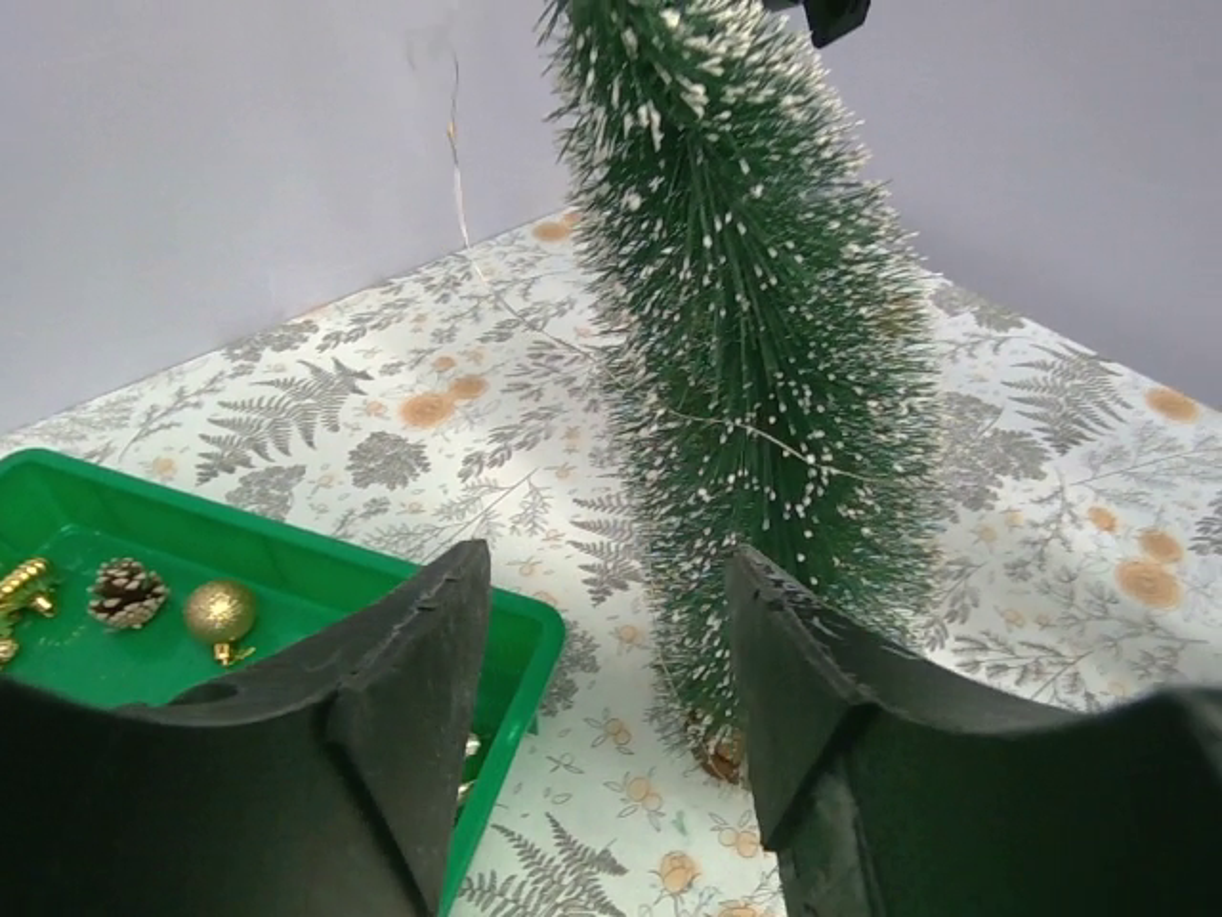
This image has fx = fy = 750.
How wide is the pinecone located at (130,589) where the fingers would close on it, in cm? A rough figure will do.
4
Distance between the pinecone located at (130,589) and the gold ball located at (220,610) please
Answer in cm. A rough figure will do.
6
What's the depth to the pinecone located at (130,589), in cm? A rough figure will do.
43
